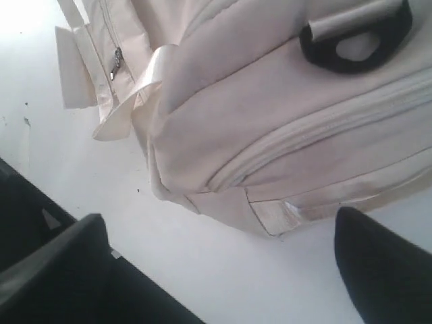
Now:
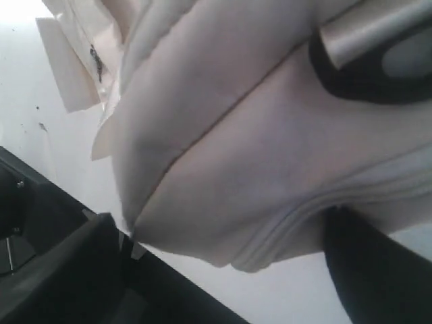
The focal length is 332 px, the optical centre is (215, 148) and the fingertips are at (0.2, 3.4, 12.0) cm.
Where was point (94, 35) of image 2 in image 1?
[123, 40]
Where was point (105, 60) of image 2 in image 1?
[128, 60]
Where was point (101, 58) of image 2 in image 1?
[125, 58]
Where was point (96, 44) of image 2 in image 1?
[124, 47]
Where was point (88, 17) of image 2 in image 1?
[120, 26]
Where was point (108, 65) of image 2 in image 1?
[130, 63]
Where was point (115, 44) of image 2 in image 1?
[144, 48]
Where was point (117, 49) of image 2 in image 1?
[144, 51]
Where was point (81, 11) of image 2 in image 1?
[114, 20]
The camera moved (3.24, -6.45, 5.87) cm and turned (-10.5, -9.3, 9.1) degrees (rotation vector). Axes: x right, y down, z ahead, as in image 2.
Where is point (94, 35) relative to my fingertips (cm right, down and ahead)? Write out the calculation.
Match in image 1: (123, 40)
Lens distortion: small
Corrected for the turn = (123, 40) rotated by (10.5, 9.3, -9.1) degrees = (153, -14)
Parallax in x = 153 - 94 = 59 px
Pixels from centre = 153 - 215 = -62 px
Depth = (focal length * move right - pixels from centre * move ahead) / parallax = (332 * 3.24 - (-62) * 5.87) / 59 = (1075.68 - (-363.94)) / 59 = 1439.62 / 59 = 24.4 cm
Right of the camera = (x - centre x) * depth / focal length = (94 - 215) * 24.4 / 332 = -8.9 cm
Down from the camera = (y - centre y) * depth / focal length = (35 - 148) * 24.4 / 332 = -8.3 cm
Offset = (right, down, depth) - fingertips = (-8.9, -8.3, 24.4) - (0.2, 3.4, 12.0) = (-9.1, -11.7, 12.4) cm
If I closed now, would that point be between the fingertips? no
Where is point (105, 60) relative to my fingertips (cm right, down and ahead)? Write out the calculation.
Match in image 1: (128, 60)
Lens distortion: small
Corrected for the turn = (128, 60) rotated by (10.5, 9.3, -9.1) degrees = (162, 7)
Parallax in x = 162 - 105 = 57 px
Pixels from centre = 162 - 215 = -53 px
Depth = (focal length * move right - pixels from centre * move ahead) / parallax = (332 * 3.24 - (-53) * 5.87) / 57 = (1075.68 - (-311.11)) / 57 = 1386.79 / 57 = 24.3 cm
Right of the camera = (x - centre x) * depth / focal length = (105 - 215) * 24.3 / 332 = -8.1 cm
Down from the camera = (y - centre y) * depth / focal length = (60 - 148) * 24.3 / 332 = -6.4 cm
Offset = (right, down, depth) - fingertips = (-8.1, -6.4, 24.3) - (0.2, 3.4, 12.0) = (-8.3, -9.8, 12.3) cm
If I closed now, would that point be between the fingertips? no
